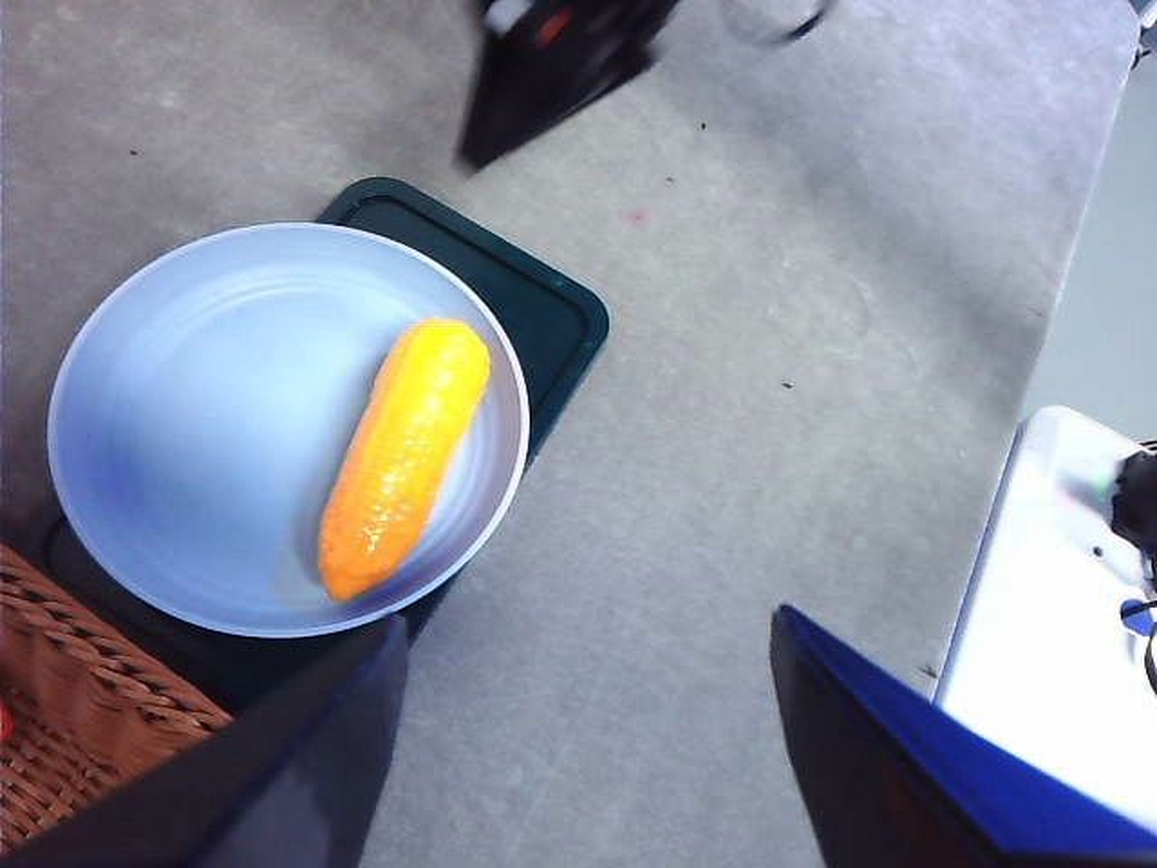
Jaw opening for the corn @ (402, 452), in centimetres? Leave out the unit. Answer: 4.4
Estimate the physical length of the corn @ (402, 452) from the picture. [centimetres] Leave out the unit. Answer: 13.9
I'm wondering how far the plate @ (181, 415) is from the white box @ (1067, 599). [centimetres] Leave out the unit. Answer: 45.5
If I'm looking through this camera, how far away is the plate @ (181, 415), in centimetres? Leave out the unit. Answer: 38.7
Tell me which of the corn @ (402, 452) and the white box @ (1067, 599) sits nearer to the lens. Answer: corn
